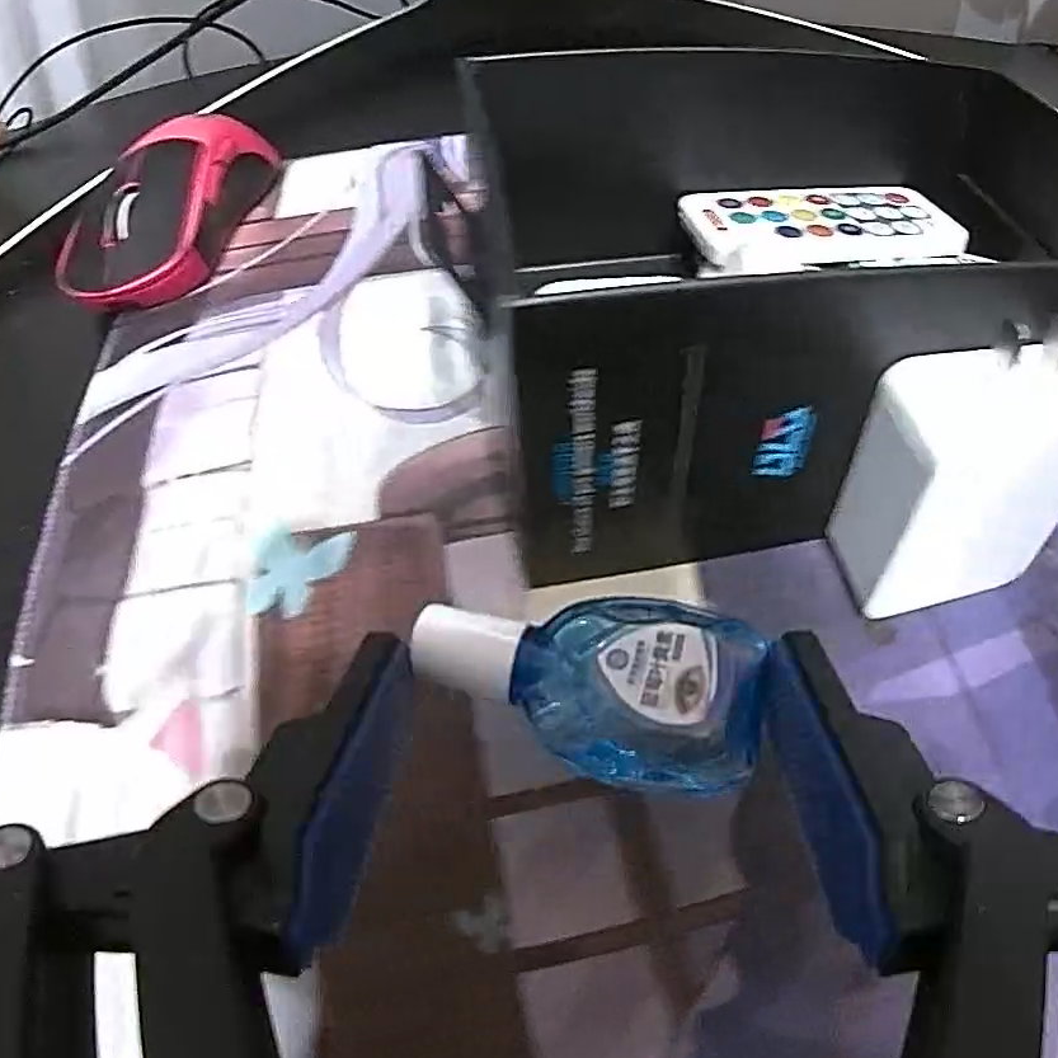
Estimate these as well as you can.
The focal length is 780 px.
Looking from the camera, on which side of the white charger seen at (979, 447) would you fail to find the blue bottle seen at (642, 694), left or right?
right
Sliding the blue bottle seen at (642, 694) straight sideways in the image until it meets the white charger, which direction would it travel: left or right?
right
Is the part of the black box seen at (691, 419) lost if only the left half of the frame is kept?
yes
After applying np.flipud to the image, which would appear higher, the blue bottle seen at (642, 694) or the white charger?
the blue bottle
